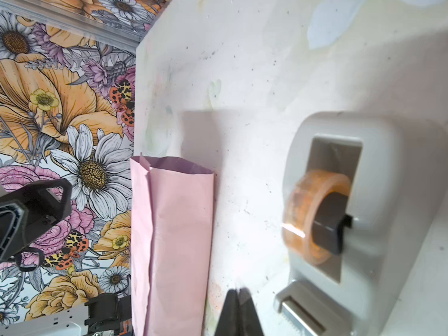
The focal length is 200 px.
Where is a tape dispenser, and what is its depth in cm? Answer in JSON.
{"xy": [392, 168], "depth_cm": 7.1}
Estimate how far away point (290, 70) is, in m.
0.166
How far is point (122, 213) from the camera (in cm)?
84.4
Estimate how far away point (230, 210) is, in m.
0.241
